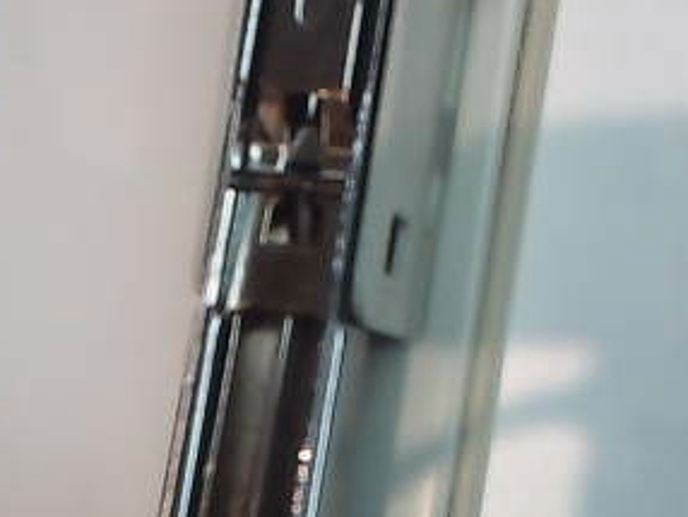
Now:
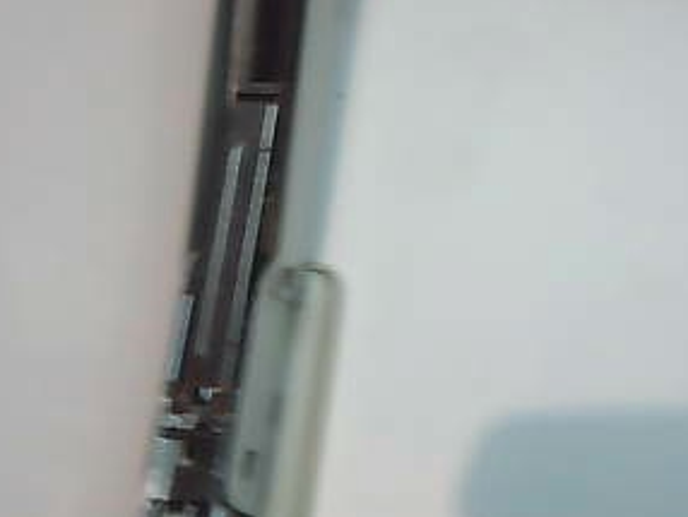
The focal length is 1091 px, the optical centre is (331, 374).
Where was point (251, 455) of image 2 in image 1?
[397, 227]
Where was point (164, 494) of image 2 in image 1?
[239, 296]
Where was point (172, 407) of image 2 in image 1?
[244, 131]
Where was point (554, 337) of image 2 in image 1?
out of view
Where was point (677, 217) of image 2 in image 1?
out of view
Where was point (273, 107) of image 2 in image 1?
out of view
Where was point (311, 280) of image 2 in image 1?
out of view
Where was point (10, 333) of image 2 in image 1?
out of view
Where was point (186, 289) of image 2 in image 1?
out of view
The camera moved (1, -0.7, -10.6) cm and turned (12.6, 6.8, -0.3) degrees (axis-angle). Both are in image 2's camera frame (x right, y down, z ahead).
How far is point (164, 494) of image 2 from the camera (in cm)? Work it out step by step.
Same point in image 1: (239, 296)
Lens distortion: small
Corrected for the turn = (239, 296) rotated by (-12.6, -6.8, 0.3) degrees = (105, 537)
Disparity in x = 105 - 164 = -59 px
Pixels from centre = 105 - 331 = -226 px
Depth = (focal length * move right - pixels from centre * move ahead) / disparity = (1091 * 1 - (-226) * (-10.6)) / (-59) = (1091 - 2395.6) / (-59) = -1304.6 / (-59) = 22.1 cm
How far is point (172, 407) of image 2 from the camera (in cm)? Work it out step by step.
Same point in image 1: (244, 131)
Lens distortion: small
Corrected for the turn = (244, 131) rotated by (-12.6, -6.8, 0.3) degrees = (116, 372)
Disparity in x = 116 - 172 = -56 px
Pixels from centre = 116 - 331 = -215 px
Depth = (focal length * move right - pixels from centre * move ahead) / disparity = (1091 * 1 - (-215) * (-10.6)) / (-56) = (1091 - 2279) / (-56) = -1188 / (-56) = 21.2 cm
